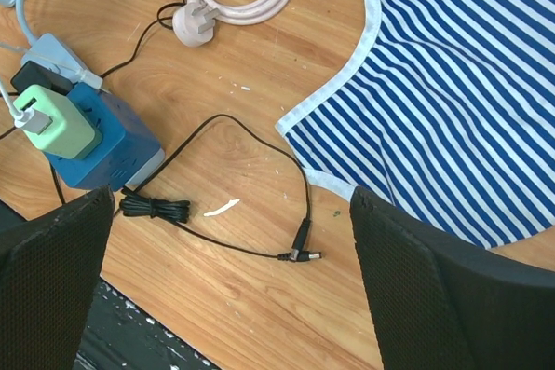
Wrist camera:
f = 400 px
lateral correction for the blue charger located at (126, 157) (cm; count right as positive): -8.6
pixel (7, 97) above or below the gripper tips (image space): above
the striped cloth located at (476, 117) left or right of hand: right
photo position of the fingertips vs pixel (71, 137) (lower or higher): lower
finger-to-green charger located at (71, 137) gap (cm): 14.9
